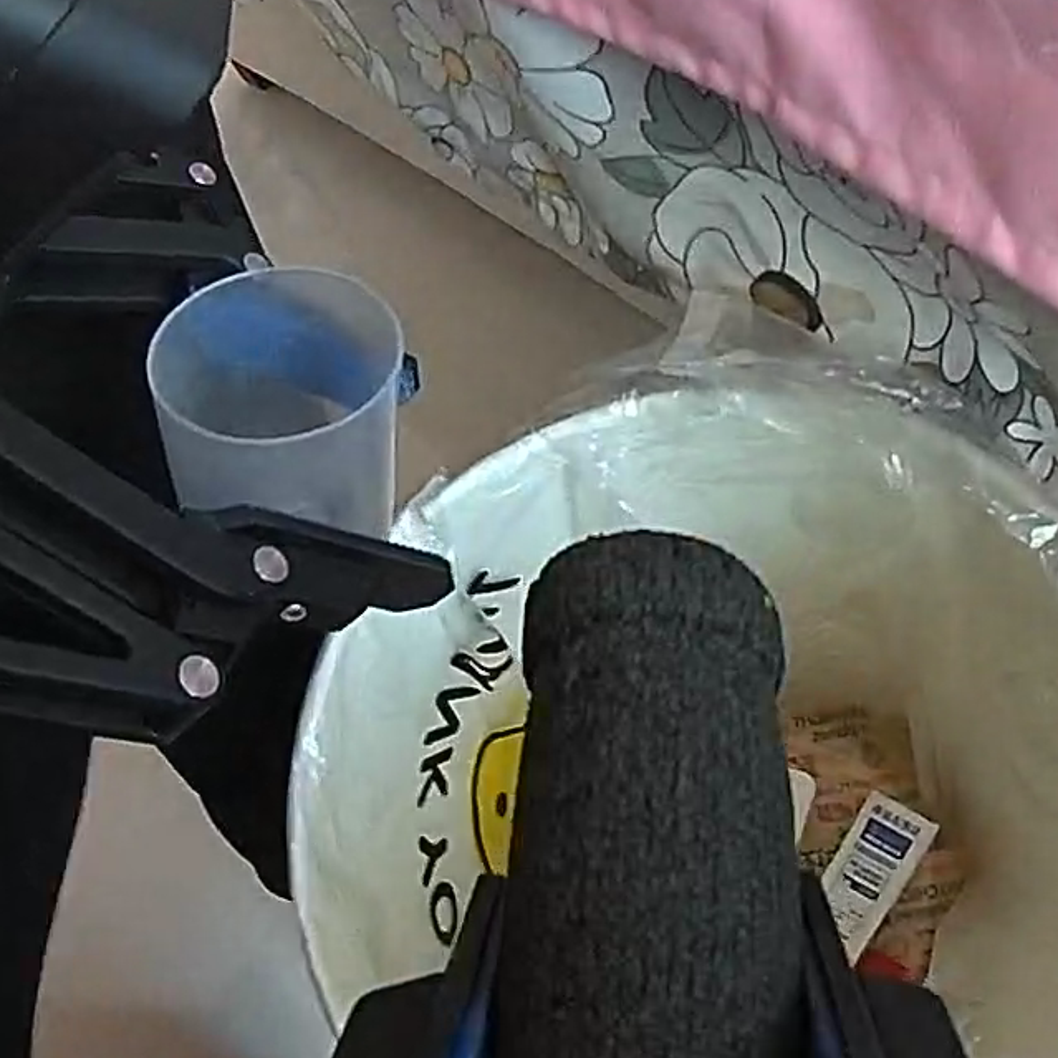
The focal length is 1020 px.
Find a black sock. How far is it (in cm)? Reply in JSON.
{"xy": [649, 904], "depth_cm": 9.1}
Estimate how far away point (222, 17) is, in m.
0.08
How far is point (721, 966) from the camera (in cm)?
8.9
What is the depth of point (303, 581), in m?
0.17
